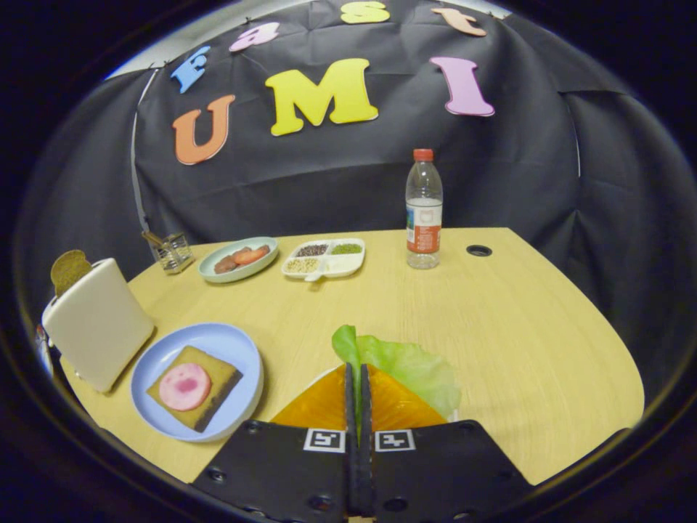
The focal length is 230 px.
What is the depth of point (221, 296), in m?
0.403
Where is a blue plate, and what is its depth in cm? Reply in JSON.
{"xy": [237, 345], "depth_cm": 25.4}
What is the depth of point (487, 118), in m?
0.517
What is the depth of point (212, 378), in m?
0.186
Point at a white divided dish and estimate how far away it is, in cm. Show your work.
Location: (324, 258)
Edges: (282, 265), (365, 253)
Apparent size = √((365 - 282)² + (265 - 253)²) = 84 px
Physical size ≈ 17.9 cm
Distance from the camera = focal length × physical size / apparent size = 230 × 17.9 / 84 = 49.0 cm
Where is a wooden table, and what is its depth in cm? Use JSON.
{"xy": [512, 327], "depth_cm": 24.9}
